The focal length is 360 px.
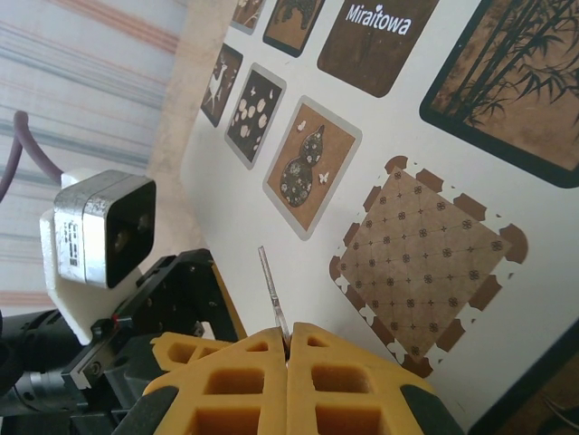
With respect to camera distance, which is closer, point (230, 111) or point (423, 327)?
point (423, 327)

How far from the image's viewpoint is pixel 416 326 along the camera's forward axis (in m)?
0.08

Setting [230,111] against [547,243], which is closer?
[547,243]

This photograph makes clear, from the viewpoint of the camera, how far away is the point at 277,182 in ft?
0.43

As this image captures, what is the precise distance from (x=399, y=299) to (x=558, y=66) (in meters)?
0.06

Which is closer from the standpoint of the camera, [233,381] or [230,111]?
[233,381]

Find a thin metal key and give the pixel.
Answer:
(272, 288)

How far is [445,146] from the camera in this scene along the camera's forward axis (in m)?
0.08

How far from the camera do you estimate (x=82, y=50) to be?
0.59 metres

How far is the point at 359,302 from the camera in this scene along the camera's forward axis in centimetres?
9.2

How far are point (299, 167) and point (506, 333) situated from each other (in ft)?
0.26

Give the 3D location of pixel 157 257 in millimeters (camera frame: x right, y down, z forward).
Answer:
(-184, 60, 507)

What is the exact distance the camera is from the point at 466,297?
7.0 centimetres

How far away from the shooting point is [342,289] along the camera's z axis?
0.10 m

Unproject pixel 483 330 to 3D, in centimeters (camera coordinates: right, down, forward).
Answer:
(3.7, 2.2, 6.7)

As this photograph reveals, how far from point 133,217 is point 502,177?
140mm

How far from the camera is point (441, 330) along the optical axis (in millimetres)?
73

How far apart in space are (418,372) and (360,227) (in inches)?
1.46

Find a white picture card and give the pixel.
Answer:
(380, 109)
